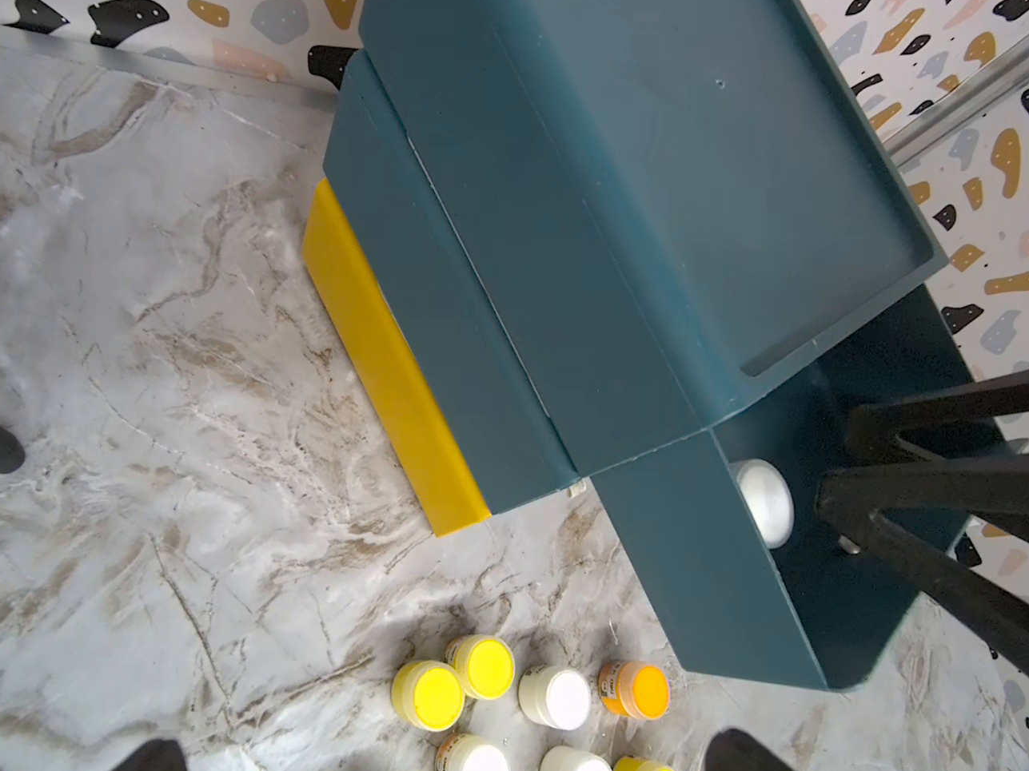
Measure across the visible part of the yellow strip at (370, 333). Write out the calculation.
True span ≈ 19.6 cm
Opposite edges: (311, 210), (464, 527)
Span in the image = √((464 − 311)² + (527 − 210)²) = 352 px
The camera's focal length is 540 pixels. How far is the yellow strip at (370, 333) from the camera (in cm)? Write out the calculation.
Depth = focal length × true span / span in the image = 540 × 19.6 / 352 = 30.1 cm
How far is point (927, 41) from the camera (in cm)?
51.2
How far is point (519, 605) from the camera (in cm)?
36.5
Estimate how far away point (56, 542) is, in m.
0.27
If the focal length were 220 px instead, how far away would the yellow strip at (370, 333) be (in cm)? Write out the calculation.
Depth = focal length × true span / span in the image = 220 × 19.6 / 352 = 12.2 cm
